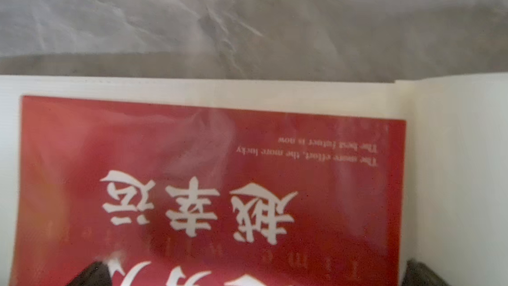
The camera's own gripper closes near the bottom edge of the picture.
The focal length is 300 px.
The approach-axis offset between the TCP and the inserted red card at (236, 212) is 2 cm.
